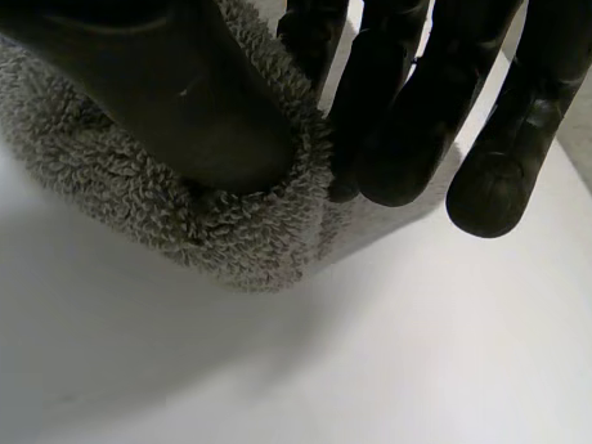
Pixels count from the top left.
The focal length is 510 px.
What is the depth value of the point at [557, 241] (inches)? It's about 15.7 in away.
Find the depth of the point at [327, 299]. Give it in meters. It's 0.197 m away.
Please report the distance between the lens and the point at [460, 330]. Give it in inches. The point at [460, 330] sits about 9.6 in away.
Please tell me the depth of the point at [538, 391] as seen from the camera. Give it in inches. Roughly 10.4 in.
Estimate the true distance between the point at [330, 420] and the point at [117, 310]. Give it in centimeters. Roughly 7.9 cm in a straight line.
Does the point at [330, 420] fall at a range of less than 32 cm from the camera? Yes
